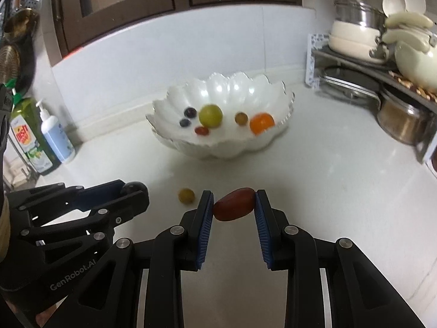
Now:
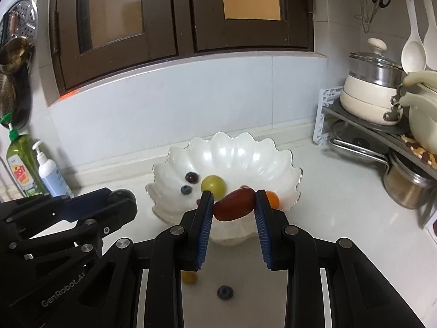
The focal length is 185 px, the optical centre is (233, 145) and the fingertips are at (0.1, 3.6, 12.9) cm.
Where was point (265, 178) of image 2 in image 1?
[260, 107]
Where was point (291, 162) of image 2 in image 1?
[284, 90]
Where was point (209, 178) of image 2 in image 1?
[206, 107]
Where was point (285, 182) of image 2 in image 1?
[279, 108]
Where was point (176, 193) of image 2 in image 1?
[175, 126]
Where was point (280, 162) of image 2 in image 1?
[274, 93]
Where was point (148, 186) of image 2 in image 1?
[148, 115]
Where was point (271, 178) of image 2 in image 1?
[266, 107]
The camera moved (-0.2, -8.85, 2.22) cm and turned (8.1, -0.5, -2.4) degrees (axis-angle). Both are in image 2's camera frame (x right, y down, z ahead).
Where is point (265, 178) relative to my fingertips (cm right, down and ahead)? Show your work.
Match in image 1: (260, 107)
Lens distortion: small
Corrected for the turn = (260, 107) rotated by (-8.1, 0.5, 2.4) degrees = (262, 135)
Disparity in y = 135 - 178 = -43 px
Pixels from centre = 135 - 145 = -10 px
Depth = (focal length * move down - pixels from centre * move ahead) / disparity = (185 * (-8.85) - (-10) * 2.22) / (-43) = (-1637.25 - (-22.2)) / (-43) = -1615.05 / (-43) = 37.6 cm
Right of the camera = (x - centre x) * depth / focal length = (265 - 233) * 37.6 / 185 = 6.5 cm
Down from the camera = (y - centre y) * depth / focal length = (178 - 145) * 37.6 / 185 = 6.7 cm
Offset = (right, down, depth) - fingertips = (6.5, 6.7, 37.6) - (0.1, 3.6, 12.9) = (6.4, 3.1, 24.7) cm
Is that point where the fingertips would close? no
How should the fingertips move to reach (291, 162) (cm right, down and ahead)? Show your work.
Match in image 1: (284, 90)
Lens distortion: too large to triangulate
Estimated depth ≈ 34.6 cm
Right of the camera ≈ 11.3 cm
Down from the camera ≈ 3.3 cm
Offset = (right, down, depth) - fingertips = (11.3, 3.3, 34.6) - (0.1, 3.6, 12.9) = (11.2, -0.3, 21.7) cm
Is that point where the fingertips would close? no
